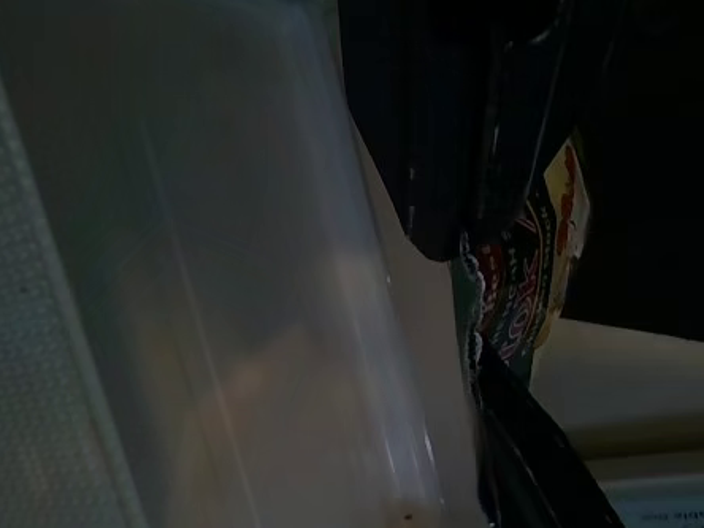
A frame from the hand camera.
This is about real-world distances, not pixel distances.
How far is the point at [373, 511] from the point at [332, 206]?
approx. 22.5 cm
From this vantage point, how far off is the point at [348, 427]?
approx. 43.9 cm
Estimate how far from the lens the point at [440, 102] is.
approx. 7.3 cm
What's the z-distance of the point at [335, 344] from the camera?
approx. 44.4 cm
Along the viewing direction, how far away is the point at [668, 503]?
approx. 63.3 cm
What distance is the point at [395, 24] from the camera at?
approx. 6.9 cm
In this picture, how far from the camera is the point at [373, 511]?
approx. 45.3 cm
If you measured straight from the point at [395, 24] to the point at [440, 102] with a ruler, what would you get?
approx. 1.0 cm
